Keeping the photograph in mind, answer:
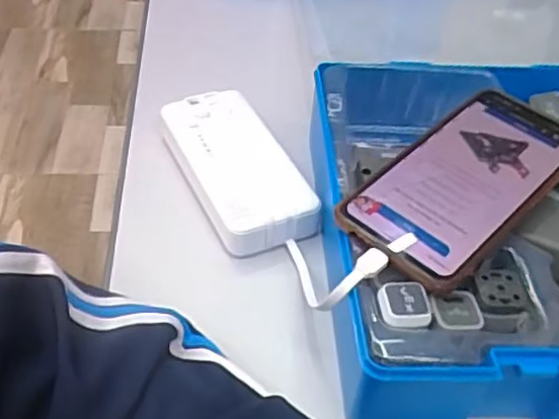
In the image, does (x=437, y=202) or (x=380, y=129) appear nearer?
(x=437, y=202)

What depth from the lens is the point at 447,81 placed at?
0.479 meters

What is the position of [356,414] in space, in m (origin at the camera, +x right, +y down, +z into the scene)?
(0.041, 0.108, 0.340)

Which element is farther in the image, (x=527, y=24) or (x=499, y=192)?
(x=527, y=24)

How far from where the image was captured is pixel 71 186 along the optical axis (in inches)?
53.79

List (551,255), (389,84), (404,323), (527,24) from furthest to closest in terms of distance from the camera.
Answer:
(527,24)
(389,84)
(551,255)
(404,323)

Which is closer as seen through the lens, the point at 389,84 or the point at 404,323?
the point at 404,323

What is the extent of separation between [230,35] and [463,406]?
0.587 metres

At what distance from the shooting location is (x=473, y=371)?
303 mm

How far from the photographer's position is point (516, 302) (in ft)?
1.084

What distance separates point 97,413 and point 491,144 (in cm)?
27.0

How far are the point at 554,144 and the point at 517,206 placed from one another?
0.067 m

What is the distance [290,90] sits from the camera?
875 mm

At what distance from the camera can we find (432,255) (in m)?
0.333

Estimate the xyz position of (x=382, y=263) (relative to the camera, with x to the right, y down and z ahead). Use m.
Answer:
(0.053, 0.028, 0.333)

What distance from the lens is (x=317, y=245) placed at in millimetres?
441

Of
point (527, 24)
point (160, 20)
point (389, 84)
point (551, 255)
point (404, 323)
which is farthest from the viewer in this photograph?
point (160, 20)

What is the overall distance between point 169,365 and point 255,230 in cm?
12.0

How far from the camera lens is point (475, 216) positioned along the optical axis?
353 millimetres

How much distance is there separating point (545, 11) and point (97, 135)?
1.020 metres

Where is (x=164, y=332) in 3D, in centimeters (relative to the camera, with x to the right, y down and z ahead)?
(-5.7, 6.0, 31.5)

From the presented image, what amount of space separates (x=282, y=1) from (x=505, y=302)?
0.499 m

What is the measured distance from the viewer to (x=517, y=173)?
37.6 cm
